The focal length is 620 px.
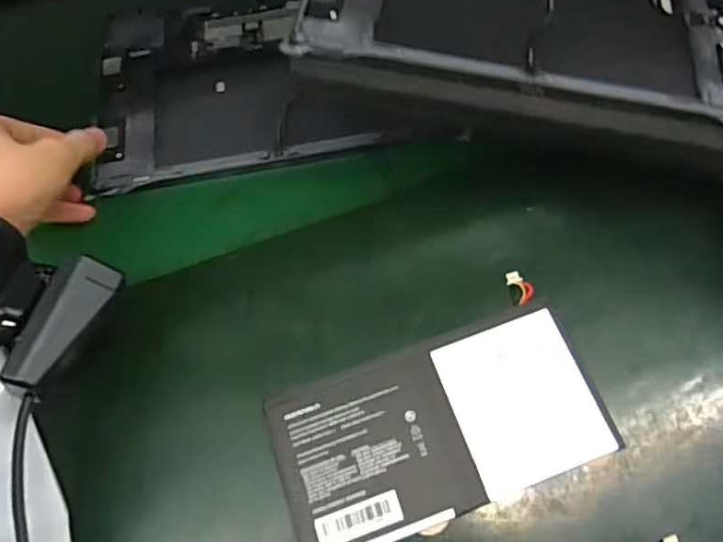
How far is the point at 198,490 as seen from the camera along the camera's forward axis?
1.107ft

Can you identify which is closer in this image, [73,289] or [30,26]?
[73,289]

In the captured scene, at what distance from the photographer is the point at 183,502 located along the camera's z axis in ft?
1.105

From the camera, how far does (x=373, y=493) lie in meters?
0.326

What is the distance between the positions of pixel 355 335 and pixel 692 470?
19.0 centimetres

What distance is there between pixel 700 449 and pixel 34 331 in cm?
33.3

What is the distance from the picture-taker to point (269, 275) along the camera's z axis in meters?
0.379

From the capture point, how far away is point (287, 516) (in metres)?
0.326

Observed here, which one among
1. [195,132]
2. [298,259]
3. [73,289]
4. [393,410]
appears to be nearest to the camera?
[73,289]

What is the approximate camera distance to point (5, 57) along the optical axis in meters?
0.572

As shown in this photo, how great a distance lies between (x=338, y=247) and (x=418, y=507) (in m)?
0.155

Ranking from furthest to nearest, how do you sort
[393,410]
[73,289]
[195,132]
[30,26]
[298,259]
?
[30,26], [195,132], [298,259], [393,410], [73,289]

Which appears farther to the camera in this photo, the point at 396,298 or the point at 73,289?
the point at 396,298

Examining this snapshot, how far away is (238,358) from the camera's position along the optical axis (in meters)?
0.360

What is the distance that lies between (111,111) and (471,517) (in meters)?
0.356

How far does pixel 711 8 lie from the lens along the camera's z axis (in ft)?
1.147

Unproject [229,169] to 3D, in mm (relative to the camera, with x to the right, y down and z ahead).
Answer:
(-89, -69, 423)

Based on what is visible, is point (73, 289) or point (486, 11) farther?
point (486, 11)

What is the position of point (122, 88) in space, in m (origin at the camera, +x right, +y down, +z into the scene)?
(-0.175, -0.134, 0.454)

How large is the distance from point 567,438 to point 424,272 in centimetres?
12.1

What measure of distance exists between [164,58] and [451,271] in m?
0.275

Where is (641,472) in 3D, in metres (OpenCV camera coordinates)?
(0.144, 0.104, 0.322)

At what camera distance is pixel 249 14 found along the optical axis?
476 mm
